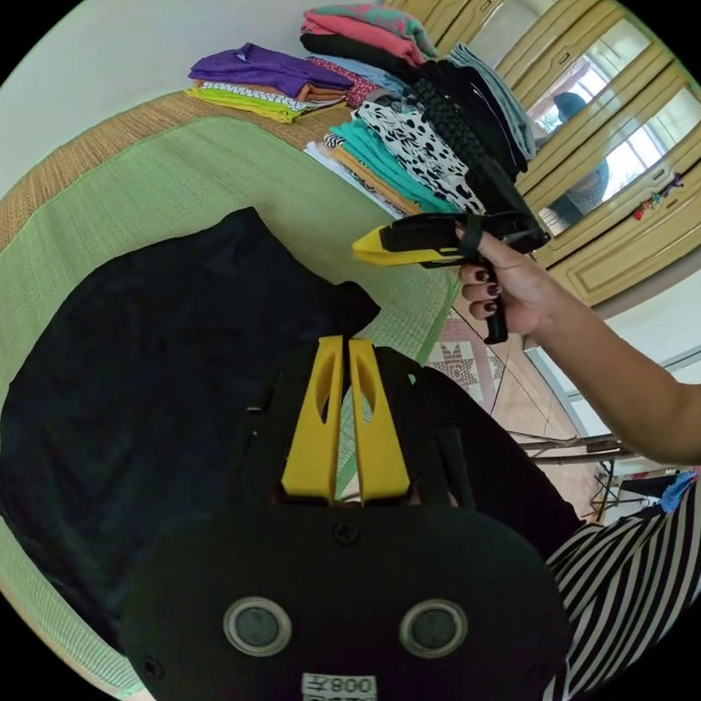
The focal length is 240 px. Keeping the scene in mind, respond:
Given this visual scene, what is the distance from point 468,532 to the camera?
4.5 centimetres

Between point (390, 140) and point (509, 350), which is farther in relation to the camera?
point (509, 350)

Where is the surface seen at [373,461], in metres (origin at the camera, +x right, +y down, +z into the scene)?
(0.007, 0.033, 0.069)

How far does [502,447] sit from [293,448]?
0.325 metres

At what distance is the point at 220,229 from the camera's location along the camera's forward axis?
0.960 feet

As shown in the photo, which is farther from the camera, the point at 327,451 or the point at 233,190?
the point at 233,190

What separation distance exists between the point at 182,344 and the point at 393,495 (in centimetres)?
28.1

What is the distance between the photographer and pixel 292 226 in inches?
14.06

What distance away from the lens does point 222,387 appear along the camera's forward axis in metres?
0.251

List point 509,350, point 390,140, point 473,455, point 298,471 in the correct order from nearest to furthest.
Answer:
point 298,471 → point 473,455 → point 390,140 → point 509,350

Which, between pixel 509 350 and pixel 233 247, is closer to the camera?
pixel 233 247

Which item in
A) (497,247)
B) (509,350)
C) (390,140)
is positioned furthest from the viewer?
(509,350)

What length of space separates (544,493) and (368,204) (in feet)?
1.886

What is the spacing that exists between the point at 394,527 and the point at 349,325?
0.946 ft

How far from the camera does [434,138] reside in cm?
45.4

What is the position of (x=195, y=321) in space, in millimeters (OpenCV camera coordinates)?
(-185, -34, 258)

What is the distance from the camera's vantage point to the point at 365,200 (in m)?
0.436

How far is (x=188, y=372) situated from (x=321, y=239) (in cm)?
27.5

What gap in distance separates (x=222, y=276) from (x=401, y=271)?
0.922 feet

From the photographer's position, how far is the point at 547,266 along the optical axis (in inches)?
40.75

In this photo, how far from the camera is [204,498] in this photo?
0.682 feet

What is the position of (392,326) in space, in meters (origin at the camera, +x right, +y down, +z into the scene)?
(0.061, -0.034, 0.355)

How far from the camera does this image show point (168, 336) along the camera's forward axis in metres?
0.241
